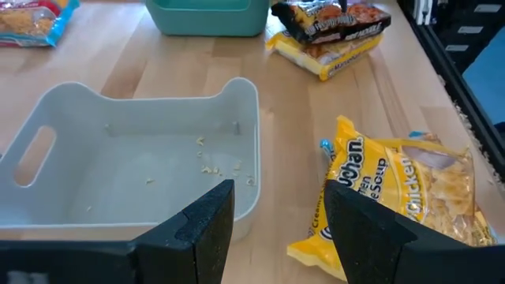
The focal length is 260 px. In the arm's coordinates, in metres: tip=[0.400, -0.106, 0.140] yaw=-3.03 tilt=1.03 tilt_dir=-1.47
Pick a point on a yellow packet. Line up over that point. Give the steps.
Yellow packet: pixel (424, 190)
Where the gripper would land: (263, 270)
Offset right in the picture ≈ 0.115 m
Offset up in the picture ≈ 0.036 m
Picture right, in the arm's axes = (cos(yaw), sin(yaw)) = (cos(-3.03), sin(-3.03)) = (-0.994, -0.111)
Picture up, in the arm's axes = (-sin(yaw), cos(yaw)) = (0.111, -0.994)
Move = offset right × picture right + offset up × picture up = 0.115 × (-0.994, -0.111) + 0.036 × (0.111, -0.994) = (-0.110, -0.049) m
Goal = tip + move = (0.400, -0.106) + (-0.110, -0.049) = (0.290, -0.155) m
Length of the move = √((-0.110)² + (-0.049)²) = 0.120 m
Lined up already (within 0.02 m)? 0.120 ≥ 0.02, so no
